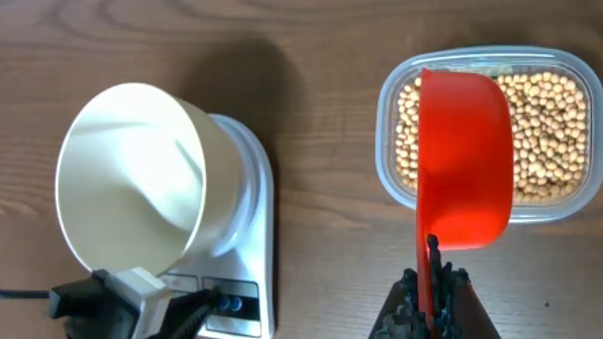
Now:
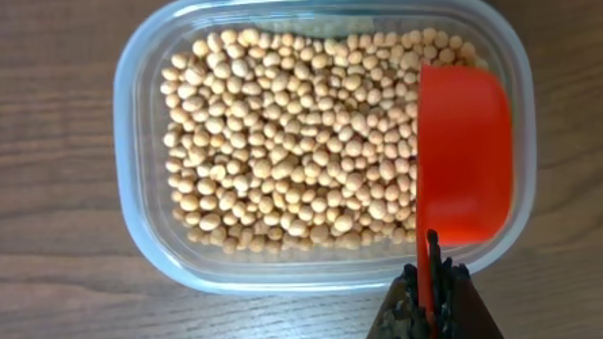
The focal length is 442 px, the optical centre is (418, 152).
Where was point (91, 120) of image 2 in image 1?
[356, 122]
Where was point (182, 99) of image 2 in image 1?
[407, 108]
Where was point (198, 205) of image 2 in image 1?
[409, 164]
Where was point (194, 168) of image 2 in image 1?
[409, 145]
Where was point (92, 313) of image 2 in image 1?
[343, 231]
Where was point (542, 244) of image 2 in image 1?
out of view
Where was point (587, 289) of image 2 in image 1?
out of view
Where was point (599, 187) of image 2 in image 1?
out of view
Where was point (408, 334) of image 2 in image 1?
on the gripper
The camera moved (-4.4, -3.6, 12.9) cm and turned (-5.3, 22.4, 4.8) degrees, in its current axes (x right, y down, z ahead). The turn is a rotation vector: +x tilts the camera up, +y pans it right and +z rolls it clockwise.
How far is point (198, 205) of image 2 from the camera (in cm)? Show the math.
Same point in image 1: (409, 164)
Lens distortion: small
Without the rotation = (409, 164) rotated by (5.3, -22.4, -4.8) degrees = (224, 130)
Shift in y = 130 - 205 = -75 px
Pixels from centre = 130 - 152 = -22 px
Depth = (focal length * move down - pixels from centre * move ahead) / shift = (442 * (-3.6) - (-22) * 12.9) / (-75) = (-1591.2 - (-283.8)) / (-75) = -1307.4 / (-75) = 17.4 cm
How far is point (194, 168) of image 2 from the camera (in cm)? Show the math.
Same point in image 1: (409, 145)
Lens distortion: small
Without the rotation = (409, 145) rotated by (5.3, -22.4, -4.8) degrees = (222, 110)
Shift in y = 110 - 168 = -58 px
Pixels from centre = 110 - 152 = -42 px
Depth = (focal length * move down - pixels from centre * move ahead) / shift = (442 * (-3.6) - (-42) * 12.9) / (-58) = (-1591.2 - (-541.8)) / (-58) = -1049.4 / (-58) = 18.1 cm
